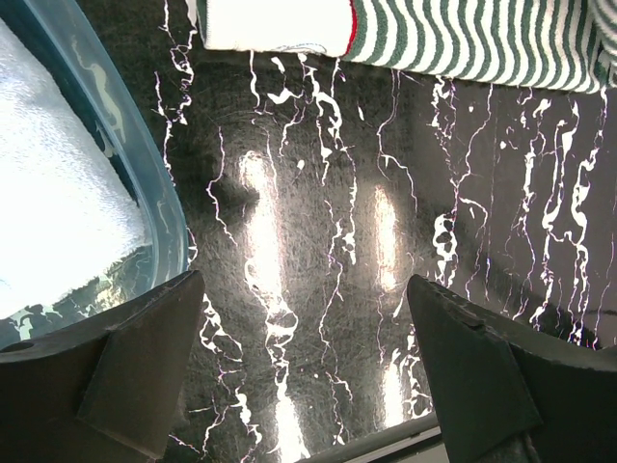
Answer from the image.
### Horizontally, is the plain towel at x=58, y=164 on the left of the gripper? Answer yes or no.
yes

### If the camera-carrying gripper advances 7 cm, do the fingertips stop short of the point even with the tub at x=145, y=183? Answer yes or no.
no

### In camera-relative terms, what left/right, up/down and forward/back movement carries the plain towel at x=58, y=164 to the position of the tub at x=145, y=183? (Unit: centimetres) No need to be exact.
right: 4 cm / down: 1 cm / back: 0 cm

